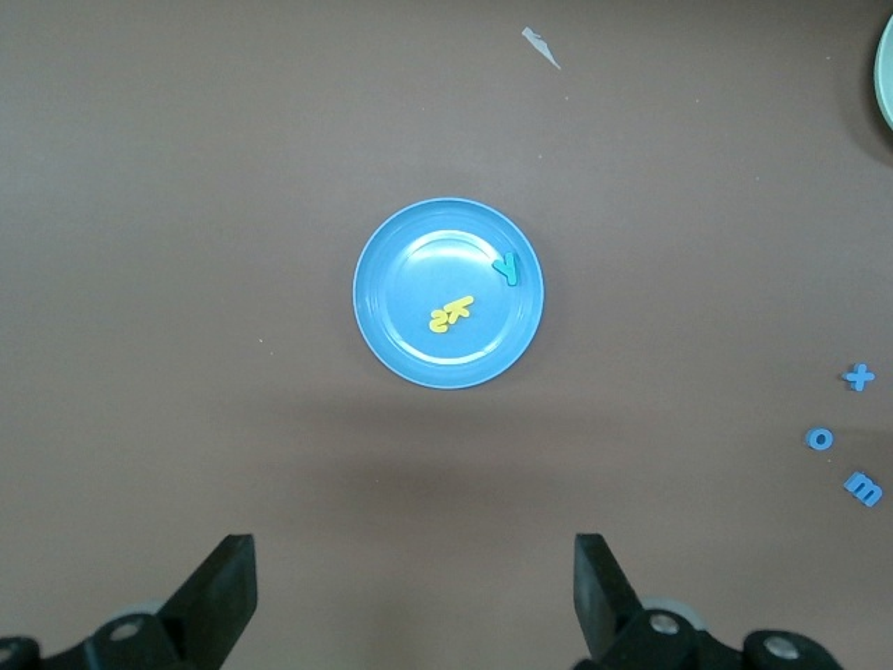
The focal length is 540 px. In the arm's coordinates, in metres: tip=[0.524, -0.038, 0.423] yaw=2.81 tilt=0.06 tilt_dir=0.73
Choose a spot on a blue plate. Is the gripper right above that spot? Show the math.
Blue plate: pixel (448, 279)
Spot straight below the gripper: (453, 342)
Gap right in the image ≈ -0.004 m
Gap up in the image ≈ 0.067 m
Image right, in the arm's axes = (cos(yaw), sin(yaw)) = (cos(2.81), sin(2.81)) = (-0.946, 0.326)
Image up, in the arm's axes = (-sin(yaw), cos(yaw)) = (-0.326, -0.946)
Move = gap right * image right + gap up * image up = -0.004 * (-0.946, 0.326) + 0.067 * (-0.326, -0.946) = (-0.018, -0.065) m
New position = tip + move = (0.524, -0.038) + (-0.018, -0.065) = (0.506, -0.103) m
Length of the move = sqrt((-0.018)^2 + (-0.065)^2) = 0.067 m
Lined up (within 0.02 m)? 0.067 >= 0.02, so no
